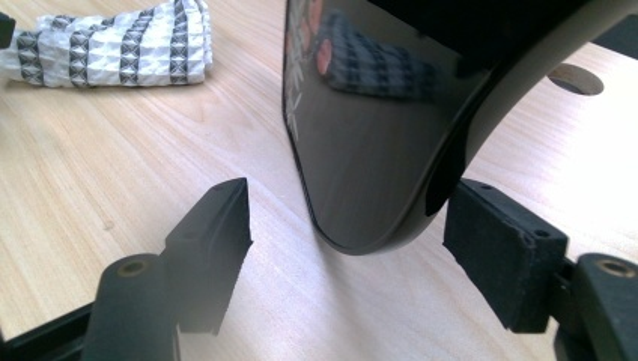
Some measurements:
Input: What's the range from the camera to point (252,209)? I need it in m.
Output: 0.195
Input: What's the depth of the cloth at (113,47) in this frame? I need it in m.
Output: 0.242
Input: How far away does point (583,181) sit from the point where this was shot? I need it in m.
Output: 0.224
Input: Measure the cloth at (113,47) to point (243,27), straight line. I need it in m.
Output: 0.123
Input: Which is closer to the camera if you compare point (363,260) and point (86,44)?
Output: point (363,260)
Input: depth from camera for point (243,27)
I need it in m.
Output: 0.321
Input: Report the depth difference of point (199,66) with respect to point (369,262). I need it in m.
Output: 0.072
